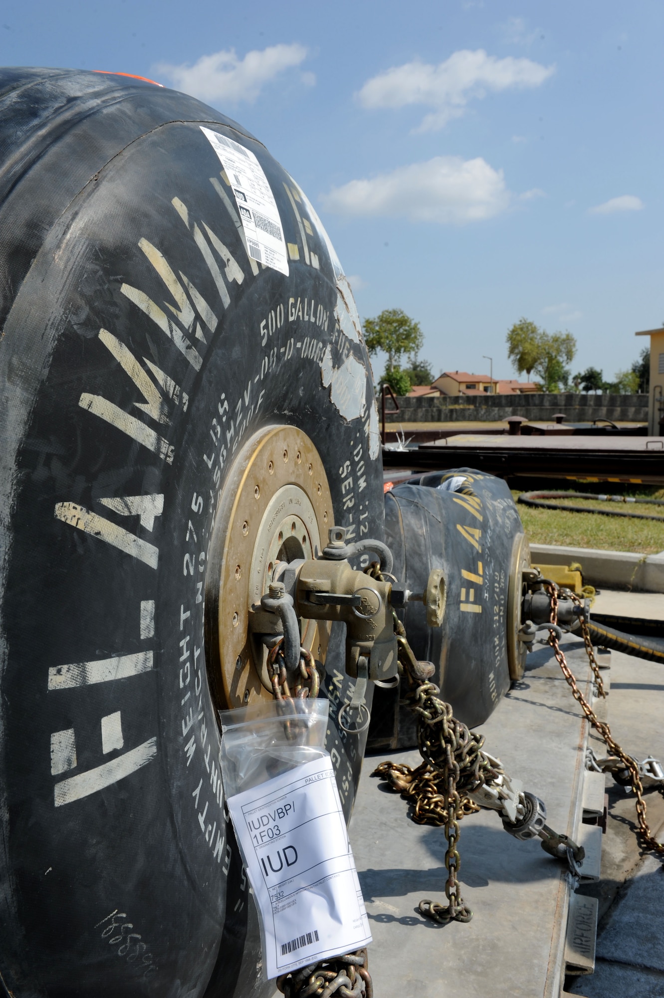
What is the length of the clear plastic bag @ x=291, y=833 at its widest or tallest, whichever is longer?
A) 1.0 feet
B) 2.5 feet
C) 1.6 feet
A)
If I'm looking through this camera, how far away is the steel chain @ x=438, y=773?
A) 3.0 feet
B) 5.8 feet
B)
